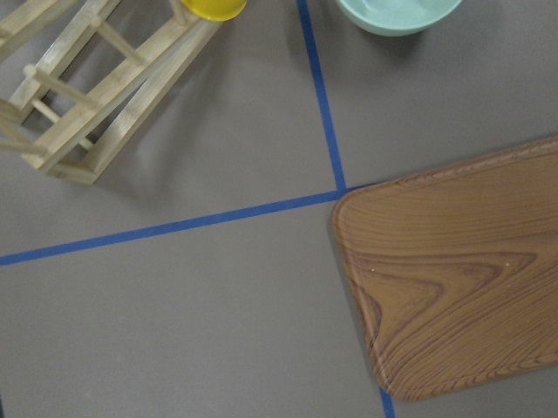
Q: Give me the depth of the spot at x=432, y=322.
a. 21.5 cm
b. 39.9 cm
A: b.
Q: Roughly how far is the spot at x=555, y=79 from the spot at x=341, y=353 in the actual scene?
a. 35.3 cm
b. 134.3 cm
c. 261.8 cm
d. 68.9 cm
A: a.
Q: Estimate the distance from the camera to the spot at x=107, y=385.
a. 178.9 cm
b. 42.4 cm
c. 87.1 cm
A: b.
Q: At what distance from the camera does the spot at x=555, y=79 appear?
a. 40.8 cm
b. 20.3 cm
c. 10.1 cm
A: a.
